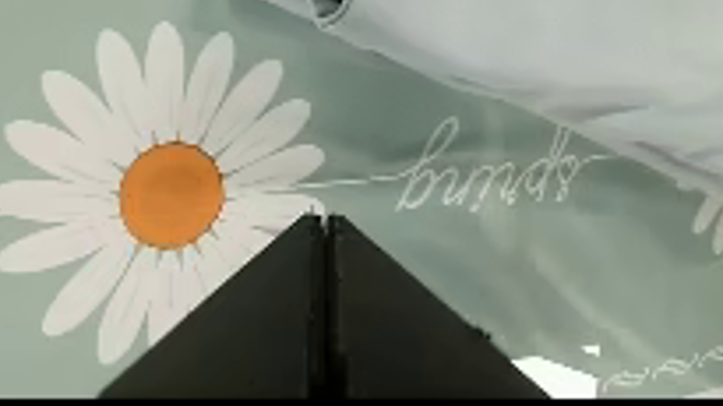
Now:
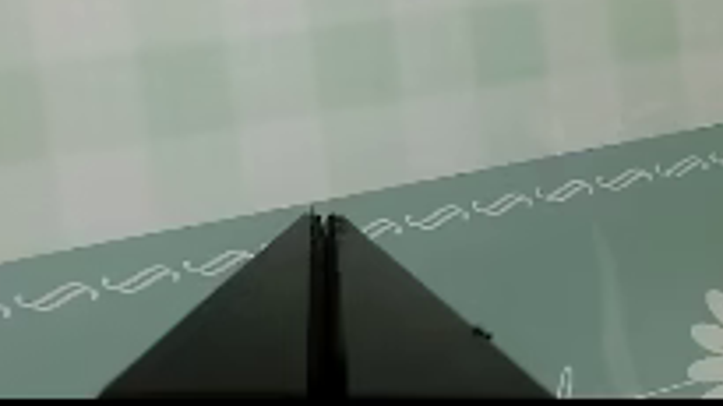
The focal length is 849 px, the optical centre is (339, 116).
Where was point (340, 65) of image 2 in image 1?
out of view
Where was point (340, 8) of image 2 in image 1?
out of view
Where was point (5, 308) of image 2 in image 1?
out of view
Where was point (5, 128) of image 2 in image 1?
out of view
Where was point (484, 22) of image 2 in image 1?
out of view
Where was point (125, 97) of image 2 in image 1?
out of view
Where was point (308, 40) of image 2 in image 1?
out of view
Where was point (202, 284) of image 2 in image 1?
out of view
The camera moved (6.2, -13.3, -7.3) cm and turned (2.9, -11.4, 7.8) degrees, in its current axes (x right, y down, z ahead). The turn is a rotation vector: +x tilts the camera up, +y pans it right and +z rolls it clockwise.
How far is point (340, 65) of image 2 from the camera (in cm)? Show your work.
Same point in image 1: out of view, so can't triangulate
Estimated depth ~ 38.6 cm
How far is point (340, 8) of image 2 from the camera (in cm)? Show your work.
Same point in image 1: out of view, so can't triangulate
Estimated depth ~ 38.5 cm
